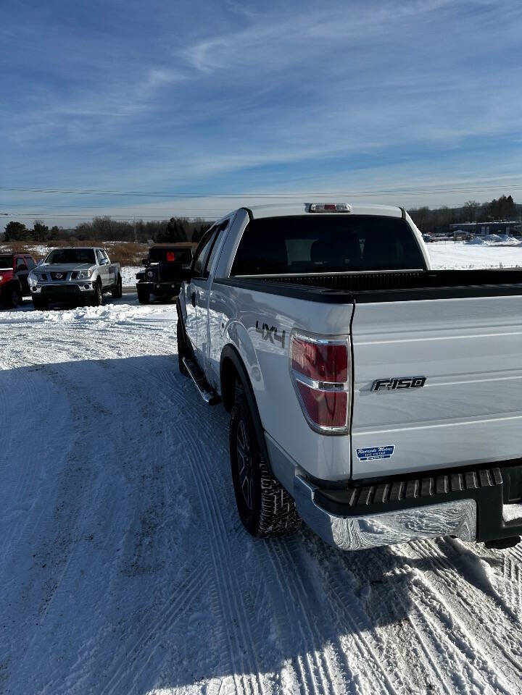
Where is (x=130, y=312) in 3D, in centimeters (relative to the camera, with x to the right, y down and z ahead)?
(-352, -95, 1398)

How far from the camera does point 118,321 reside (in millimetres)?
12664

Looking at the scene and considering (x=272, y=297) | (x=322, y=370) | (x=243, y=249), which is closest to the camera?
(x=322, y=370)

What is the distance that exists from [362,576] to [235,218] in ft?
9.96

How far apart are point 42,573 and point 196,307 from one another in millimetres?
2964

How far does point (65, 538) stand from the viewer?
3.46 metres

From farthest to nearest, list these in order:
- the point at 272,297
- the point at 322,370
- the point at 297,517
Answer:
the point at 297,517
the point at 272,297
the point at 322,370

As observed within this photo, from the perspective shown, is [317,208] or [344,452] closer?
[344,452]

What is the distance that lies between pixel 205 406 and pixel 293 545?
295 cm

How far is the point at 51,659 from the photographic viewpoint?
245 cm

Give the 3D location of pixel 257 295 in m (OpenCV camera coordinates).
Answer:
(-0.02, -0.31, 3.02)

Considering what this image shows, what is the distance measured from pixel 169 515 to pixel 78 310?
11.6 m

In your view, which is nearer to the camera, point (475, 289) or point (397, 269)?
point (475, 289)

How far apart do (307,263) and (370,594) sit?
2.75 meters

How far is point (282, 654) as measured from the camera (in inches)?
95.9

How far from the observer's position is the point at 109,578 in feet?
9.94

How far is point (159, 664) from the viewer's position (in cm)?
240

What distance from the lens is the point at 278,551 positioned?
10.7ft

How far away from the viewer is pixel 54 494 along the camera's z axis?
4074 mm

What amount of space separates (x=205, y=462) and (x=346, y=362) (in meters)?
2.75

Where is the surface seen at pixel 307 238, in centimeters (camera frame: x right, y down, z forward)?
(41, -97, 461)

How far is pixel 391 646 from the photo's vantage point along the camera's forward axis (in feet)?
8.07

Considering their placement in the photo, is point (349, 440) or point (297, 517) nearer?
point (349, 440)
